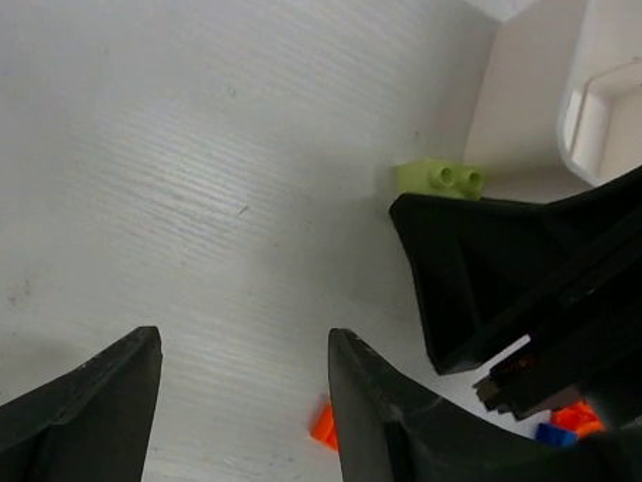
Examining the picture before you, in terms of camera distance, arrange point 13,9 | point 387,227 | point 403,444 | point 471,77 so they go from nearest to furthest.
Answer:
point 403,444, point 13,9, point 387,227, point 471,77

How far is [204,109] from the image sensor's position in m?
0.21

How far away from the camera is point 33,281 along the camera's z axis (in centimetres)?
17.6

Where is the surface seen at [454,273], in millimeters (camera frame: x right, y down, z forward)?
(48, 12, 206)

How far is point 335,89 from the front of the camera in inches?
9.37

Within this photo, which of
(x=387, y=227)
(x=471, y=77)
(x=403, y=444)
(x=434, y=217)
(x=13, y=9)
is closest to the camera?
(x=403, y=444)

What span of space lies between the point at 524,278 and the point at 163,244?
12.3 centimetres

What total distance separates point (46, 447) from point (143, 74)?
157 mm

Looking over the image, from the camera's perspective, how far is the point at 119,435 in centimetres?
10.4

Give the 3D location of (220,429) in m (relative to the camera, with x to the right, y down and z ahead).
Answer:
(-0.038, 0.072, 0.206)

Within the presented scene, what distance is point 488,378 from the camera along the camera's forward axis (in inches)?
7.25

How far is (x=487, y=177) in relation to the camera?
0.846 feet

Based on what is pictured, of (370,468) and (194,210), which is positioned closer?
(370,468)

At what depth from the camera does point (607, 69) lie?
0.982 feet

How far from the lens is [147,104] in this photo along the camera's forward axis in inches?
7.81

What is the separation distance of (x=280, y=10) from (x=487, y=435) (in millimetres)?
195

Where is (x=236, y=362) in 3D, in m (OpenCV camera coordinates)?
(-0.033, 0.047, 0.210)

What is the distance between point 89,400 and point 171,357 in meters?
0.11

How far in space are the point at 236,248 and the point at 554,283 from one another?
0.364ft

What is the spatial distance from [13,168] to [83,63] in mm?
44

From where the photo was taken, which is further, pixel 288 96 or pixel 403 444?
pixel 288 96

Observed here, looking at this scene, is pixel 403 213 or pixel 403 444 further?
pixel 403 213

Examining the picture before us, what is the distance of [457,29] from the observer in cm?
27.3
